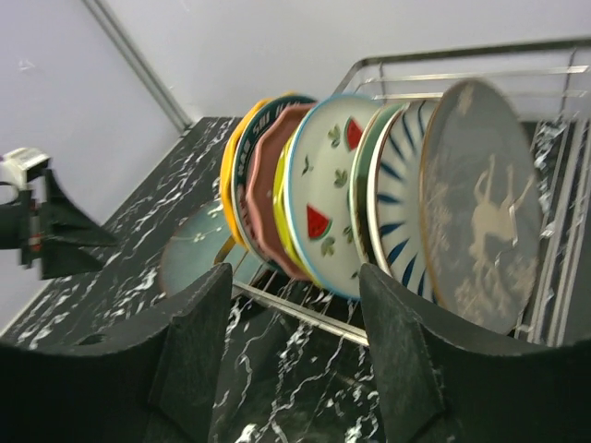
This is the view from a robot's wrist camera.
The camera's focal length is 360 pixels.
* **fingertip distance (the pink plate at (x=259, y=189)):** 0.215 m
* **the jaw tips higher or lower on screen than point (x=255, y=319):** higher
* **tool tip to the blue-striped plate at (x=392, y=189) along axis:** 0.128 m
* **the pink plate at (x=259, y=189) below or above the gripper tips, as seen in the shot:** above
